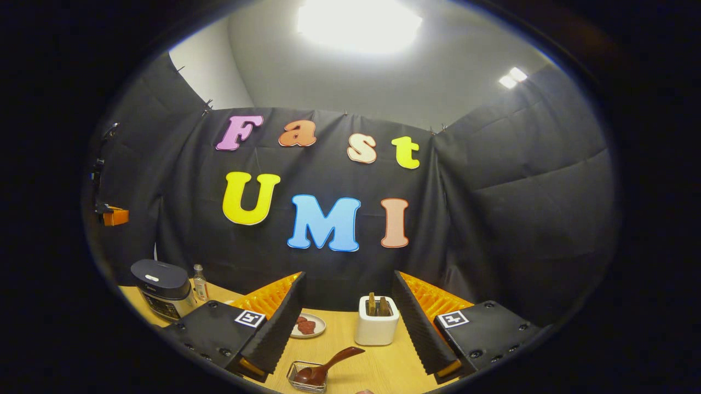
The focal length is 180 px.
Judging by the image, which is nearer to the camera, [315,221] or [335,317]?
[335,317]

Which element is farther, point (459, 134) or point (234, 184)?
point (459, 134)

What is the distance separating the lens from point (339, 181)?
0.970 metres

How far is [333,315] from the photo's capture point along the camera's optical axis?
616 millimetres

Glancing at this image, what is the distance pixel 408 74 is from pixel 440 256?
96.32 inches

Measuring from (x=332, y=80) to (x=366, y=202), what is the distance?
228.4 centimetres

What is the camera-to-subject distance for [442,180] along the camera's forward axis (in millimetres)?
1047

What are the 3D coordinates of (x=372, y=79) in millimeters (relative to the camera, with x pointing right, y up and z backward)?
(276, 1927, -1899)

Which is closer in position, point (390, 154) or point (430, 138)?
point (390, 154)

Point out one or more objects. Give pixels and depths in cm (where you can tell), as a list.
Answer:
- small bottle [200, 282]
- rice cooker [162, 287]
- dark wooden spoon [327, 365]
- white toaster [376, 327]: 35.9 cm
- bright ceiling light [358, 24]
- small wire basket [306, 377]

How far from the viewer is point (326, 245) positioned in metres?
0.847

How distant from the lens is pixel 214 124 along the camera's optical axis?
907 millimetres

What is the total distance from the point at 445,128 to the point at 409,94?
149.6 cm

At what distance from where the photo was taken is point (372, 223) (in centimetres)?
92.5

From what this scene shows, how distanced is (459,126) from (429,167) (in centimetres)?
41.9

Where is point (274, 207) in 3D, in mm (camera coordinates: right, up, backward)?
(-408, -45, -853)

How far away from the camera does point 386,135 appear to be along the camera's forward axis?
1.157 m

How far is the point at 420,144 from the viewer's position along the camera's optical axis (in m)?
1.196
